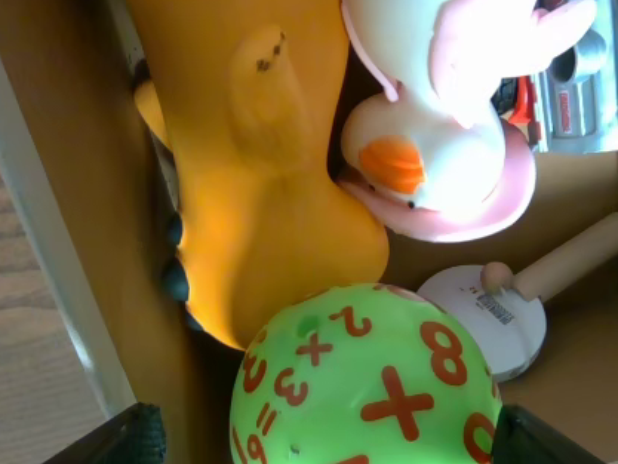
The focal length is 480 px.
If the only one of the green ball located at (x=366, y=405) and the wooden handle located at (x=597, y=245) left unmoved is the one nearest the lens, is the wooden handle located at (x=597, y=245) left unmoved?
No
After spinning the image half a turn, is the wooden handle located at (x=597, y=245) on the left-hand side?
Yes
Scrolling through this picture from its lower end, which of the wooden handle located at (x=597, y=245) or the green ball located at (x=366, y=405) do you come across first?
The green ball
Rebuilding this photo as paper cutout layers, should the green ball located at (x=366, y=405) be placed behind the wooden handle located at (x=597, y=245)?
No
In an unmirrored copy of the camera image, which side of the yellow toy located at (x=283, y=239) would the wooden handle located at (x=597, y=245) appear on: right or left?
Right
